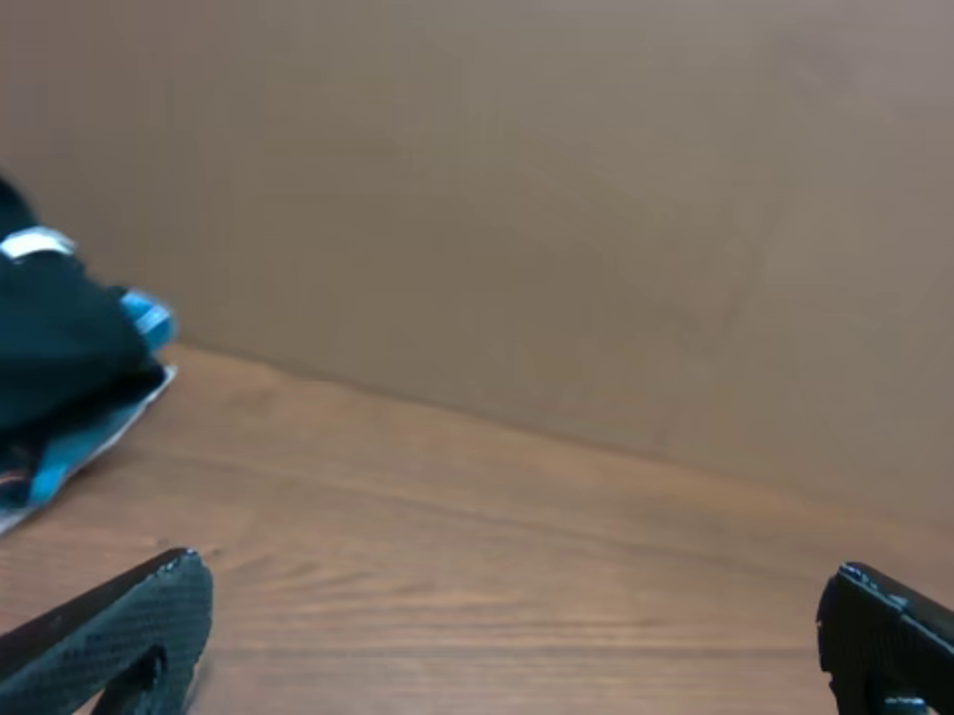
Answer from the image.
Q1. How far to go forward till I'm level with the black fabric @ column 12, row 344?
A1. 0.239 meters along the approach axis.

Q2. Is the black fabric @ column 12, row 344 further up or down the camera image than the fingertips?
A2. In the camera image, the black fabric @ column 12, row 344 appears further up.

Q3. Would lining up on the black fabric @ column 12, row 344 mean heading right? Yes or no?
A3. no

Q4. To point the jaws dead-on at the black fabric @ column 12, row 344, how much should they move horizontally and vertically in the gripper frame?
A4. It's 0.272 meters left and 0.072 meters down.

